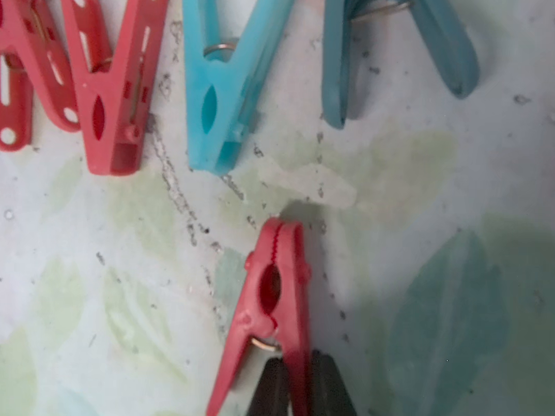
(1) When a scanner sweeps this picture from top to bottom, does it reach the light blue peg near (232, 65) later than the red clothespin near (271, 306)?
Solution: no
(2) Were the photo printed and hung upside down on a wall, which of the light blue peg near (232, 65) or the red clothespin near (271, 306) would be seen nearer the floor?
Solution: the light blue peg
